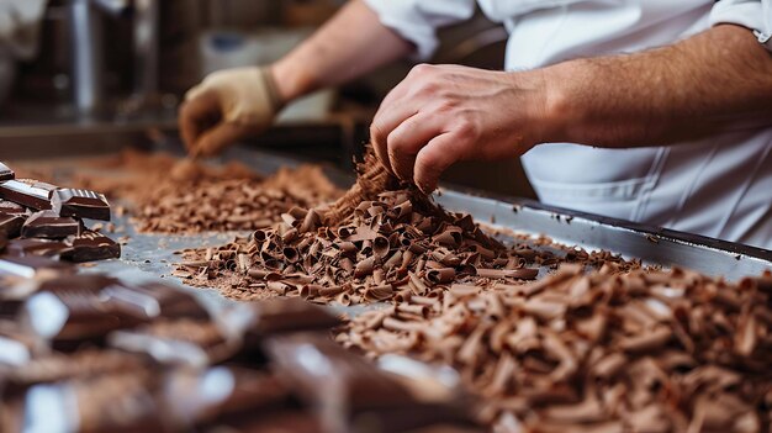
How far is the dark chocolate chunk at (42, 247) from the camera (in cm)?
72.1
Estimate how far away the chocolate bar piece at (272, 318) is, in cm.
57.1
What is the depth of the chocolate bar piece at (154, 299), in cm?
58.5
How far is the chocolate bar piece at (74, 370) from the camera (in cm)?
53.7
